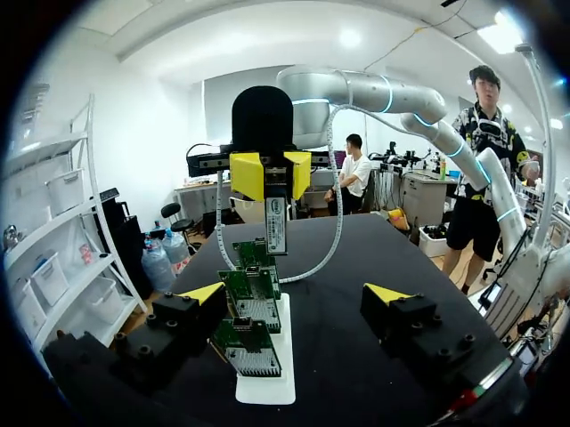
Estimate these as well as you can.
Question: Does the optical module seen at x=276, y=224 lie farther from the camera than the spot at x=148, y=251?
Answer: nope

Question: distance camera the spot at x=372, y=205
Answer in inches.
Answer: 102.8 in

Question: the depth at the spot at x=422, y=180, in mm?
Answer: 1562 mm

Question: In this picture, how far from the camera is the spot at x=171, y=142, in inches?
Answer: 87.9 in

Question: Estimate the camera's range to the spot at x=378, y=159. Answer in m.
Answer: 2.285 m

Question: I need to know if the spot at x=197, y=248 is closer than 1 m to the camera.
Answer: nope

